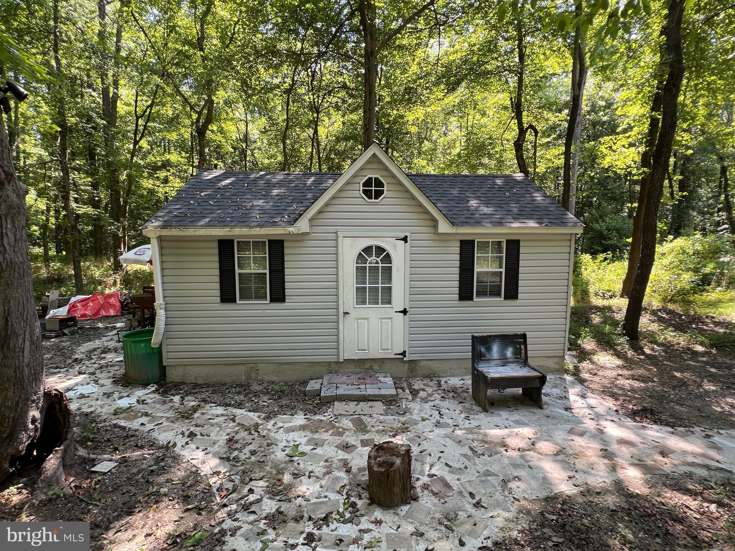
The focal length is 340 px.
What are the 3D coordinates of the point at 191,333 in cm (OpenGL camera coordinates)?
(-349, -114, -673)

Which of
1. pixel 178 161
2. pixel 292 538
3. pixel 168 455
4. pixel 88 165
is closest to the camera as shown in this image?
pixel 292 538

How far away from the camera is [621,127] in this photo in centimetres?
1100

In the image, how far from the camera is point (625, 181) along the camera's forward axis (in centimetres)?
2278

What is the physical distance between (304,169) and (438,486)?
22.2 metres

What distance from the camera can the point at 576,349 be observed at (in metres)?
8.99

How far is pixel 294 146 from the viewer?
21.5 meters

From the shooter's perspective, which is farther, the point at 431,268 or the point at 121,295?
the point at 121,295

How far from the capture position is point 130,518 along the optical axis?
328 cm

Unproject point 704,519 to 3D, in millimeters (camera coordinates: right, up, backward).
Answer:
(3251, -2358, -3281)

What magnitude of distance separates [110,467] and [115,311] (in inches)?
390

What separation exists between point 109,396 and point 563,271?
30.1 feet

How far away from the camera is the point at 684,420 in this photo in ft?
17.7

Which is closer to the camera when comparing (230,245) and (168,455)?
(168,455)

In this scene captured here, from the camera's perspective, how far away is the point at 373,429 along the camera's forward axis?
5062 millimetres

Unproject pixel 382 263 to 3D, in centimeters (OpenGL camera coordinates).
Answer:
(30, 25, -695)

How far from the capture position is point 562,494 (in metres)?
3.68

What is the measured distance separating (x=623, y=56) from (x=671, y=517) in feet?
37.1

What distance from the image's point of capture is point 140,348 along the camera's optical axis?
6523 mm

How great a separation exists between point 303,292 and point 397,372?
2.58 m

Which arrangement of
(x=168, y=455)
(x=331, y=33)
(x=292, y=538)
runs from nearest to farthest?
(x=292, y=538) < (x=168, y=455) < (x=331, y=33)

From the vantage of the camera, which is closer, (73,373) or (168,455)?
(168,455)

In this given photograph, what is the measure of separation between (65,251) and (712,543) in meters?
28.5
